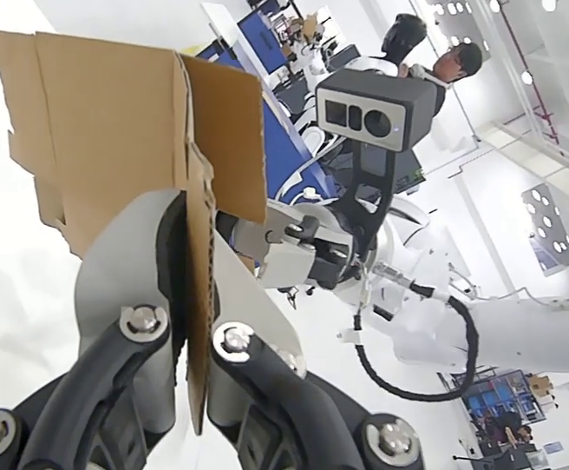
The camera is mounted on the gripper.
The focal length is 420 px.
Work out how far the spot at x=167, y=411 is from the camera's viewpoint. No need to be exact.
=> Around 9 centimeters.
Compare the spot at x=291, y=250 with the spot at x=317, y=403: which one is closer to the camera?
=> The spot at x=317, y=403 is nearer.
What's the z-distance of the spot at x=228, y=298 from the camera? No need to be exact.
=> 10 centimeters.
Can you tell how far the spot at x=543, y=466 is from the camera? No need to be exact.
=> Approximately 625 centimeters.
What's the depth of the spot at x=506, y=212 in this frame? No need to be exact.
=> That's 734 centimeters.
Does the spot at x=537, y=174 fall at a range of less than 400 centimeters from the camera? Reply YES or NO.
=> NO
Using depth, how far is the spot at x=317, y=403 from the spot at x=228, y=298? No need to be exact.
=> Around 3 centimeters.
